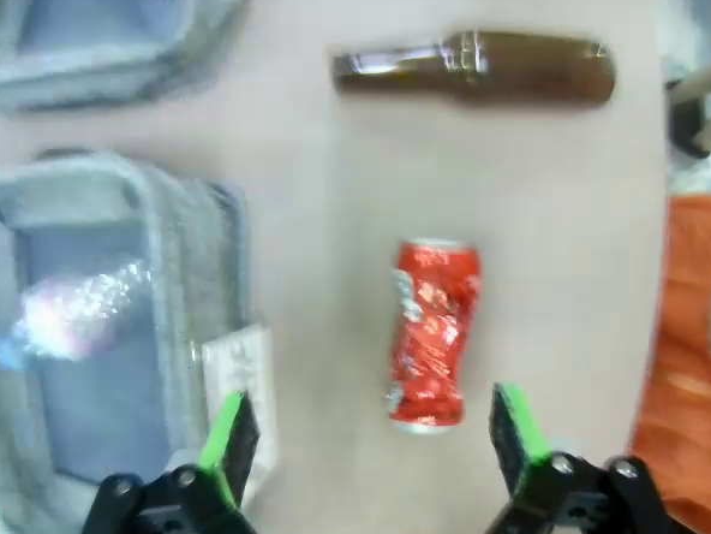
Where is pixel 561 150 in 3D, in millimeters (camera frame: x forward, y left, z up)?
(299, -156, 89)

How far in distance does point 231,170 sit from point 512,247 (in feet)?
0.679

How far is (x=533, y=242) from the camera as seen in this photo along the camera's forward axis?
1.000 ft

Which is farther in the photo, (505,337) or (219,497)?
(505,337)

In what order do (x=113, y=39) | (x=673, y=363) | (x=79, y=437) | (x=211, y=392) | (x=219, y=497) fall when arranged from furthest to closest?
(x=673, y=363), (x=79, y=437), (x=113, y=39), (x=211, y=392), (x=219, y=497)

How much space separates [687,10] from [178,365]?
6.316 ft

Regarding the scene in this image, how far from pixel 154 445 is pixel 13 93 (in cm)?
28.3

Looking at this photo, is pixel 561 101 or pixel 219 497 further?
pixel 561 101

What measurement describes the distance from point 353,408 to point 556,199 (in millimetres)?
218

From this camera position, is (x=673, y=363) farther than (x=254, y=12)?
Yes

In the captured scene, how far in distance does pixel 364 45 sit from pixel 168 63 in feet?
0.442

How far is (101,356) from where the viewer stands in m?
0.289

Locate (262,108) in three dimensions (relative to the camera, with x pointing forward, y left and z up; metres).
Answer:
(0.284, 0.064, 0.109)

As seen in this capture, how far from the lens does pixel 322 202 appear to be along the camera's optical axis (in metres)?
0.294

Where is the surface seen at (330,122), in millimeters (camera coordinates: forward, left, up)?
(288, 17, 99)

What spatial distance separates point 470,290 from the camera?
0.866 ft

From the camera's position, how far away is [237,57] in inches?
10.98

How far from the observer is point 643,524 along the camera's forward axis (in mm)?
65

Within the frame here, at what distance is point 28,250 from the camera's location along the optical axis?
277 millimetres

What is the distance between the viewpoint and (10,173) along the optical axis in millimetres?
178

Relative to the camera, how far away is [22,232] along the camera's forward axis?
274 millimetres

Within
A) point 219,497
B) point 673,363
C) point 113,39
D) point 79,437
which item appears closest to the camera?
point 219,497

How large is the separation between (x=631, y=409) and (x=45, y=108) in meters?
0.563
